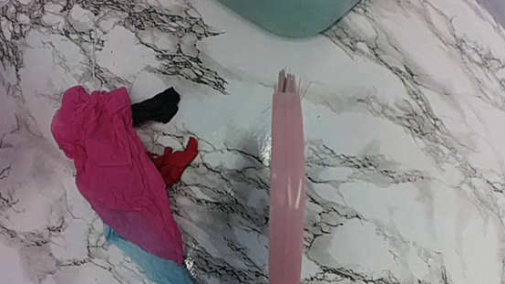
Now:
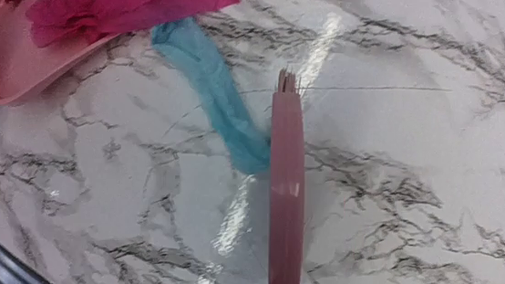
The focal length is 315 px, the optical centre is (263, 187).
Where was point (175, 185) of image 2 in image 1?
out of view
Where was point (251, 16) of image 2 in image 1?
[224, 254]
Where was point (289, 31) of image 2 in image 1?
[255, 273]
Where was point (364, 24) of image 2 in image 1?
[322, 271]
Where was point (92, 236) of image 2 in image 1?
out of view
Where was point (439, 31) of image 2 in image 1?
[386, 274]
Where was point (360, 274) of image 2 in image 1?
out of view
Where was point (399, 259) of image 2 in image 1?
out of view
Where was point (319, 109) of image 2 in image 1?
out of view
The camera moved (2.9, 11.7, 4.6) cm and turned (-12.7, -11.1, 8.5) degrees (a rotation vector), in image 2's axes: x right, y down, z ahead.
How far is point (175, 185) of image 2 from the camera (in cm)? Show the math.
In image 1: out of view, so can't triangulate
Estimated depth: about 22.0 cm
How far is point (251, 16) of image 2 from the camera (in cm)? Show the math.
In image 1: (224, 254)
Lens distortion: too large to triangulate
Estimated depth: about 19.8 cm
